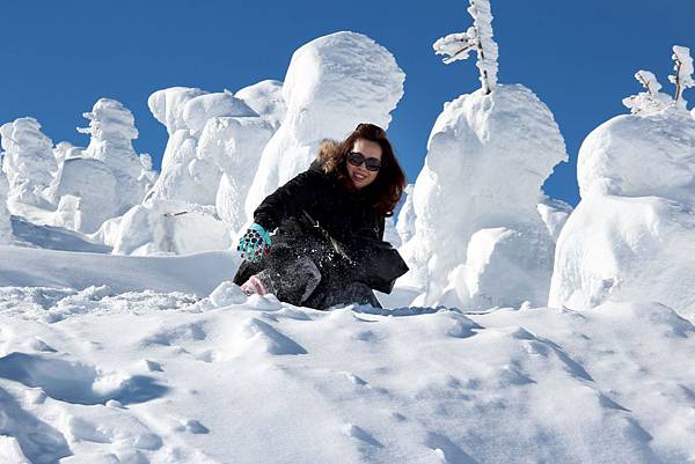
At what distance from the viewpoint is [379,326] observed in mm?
2496

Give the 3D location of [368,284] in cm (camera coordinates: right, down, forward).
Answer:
(11, 27, 370)

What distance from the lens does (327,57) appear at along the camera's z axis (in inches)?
446

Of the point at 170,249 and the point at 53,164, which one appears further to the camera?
the point at 53,164

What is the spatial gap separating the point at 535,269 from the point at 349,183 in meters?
5.88

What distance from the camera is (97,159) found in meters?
33.6

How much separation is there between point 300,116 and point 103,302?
27.0ft

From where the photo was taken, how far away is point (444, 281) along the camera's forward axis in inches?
396

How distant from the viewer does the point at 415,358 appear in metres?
2.22

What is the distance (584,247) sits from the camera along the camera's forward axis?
6.77 m

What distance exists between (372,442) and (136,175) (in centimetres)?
3497

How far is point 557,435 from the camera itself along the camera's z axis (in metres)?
1.81

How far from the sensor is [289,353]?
7.31 feet

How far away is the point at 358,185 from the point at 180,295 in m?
1.24

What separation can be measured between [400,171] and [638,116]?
14.1ft

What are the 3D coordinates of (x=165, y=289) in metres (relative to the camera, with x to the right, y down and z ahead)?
(-1.90, 0.60, 7.44)

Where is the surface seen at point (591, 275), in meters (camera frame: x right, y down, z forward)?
(2.26, 0.41, 6.62)

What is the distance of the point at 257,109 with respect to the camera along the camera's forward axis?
2464 centimetres

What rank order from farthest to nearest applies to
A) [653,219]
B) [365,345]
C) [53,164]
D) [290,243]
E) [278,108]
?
[53,164] → [278,108] → [653,219] → [290,243] → [365,345]

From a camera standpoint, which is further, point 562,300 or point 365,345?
point 562,300

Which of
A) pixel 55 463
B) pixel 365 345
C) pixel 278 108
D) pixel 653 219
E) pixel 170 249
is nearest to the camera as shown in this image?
pixel 55 463

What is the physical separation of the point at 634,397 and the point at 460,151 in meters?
7.96
